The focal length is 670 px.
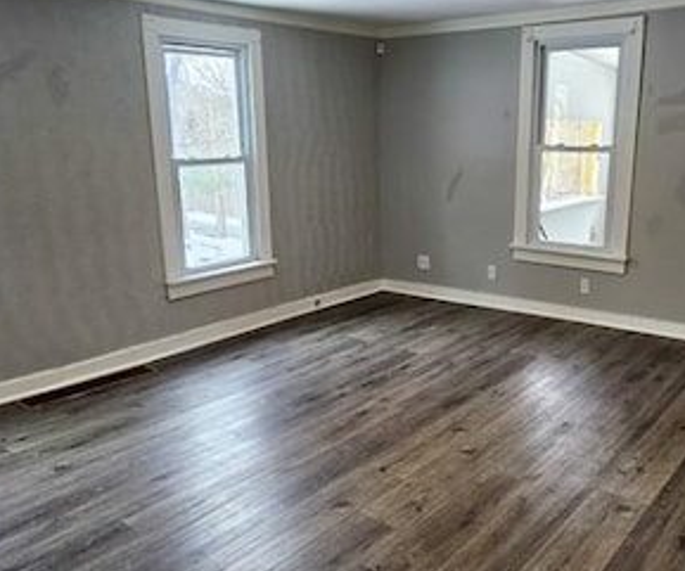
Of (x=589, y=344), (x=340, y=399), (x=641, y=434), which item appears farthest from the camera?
(x=589, y=344)

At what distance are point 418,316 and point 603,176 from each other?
1.77m

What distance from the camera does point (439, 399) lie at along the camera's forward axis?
3703mm

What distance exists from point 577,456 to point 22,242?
3.10 metres

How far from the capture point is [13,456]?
3.22 metres

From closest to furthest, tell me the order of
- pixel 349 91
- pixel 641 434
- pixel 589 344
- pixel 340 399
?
pixel 641 434 < pixel 340 399 < pixel 589 344 < pixel 349 91

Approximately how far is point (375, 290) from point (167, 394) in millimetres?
2711

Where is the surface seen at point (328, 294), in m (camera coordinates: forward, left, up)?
(5.77, 0.09, -0.09)

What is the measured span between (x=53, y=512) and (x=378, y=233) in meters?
4.01

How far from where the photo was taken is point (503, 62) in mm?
5165

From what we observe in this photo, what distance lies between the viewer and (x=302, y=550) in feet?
7.81

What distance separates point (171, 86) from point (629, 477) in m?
3.64

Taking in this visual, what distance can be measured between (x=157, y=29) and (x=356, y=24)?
184 cm

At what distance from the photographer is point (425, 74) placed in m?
5.64

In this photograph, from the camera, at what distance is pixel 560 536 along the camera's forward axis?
239cm

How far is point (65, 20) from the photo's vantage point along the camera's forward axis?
389 cm

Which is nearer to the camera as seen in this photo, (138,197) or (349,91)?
(138,197)

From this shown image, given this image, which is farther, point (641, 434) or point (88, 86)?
point (88, 86)

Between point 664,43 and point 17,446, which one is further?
point 664,43

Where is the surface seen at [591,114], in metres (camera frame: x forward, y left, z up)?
(5.37, -2.04, 1.37)

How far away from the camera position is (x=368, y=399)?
3744 mm

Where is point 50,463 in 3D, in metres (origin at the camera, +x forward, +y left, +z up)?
(3.13, 1.30, -0.81)

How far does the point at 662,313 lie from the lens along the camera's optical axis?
4653mm
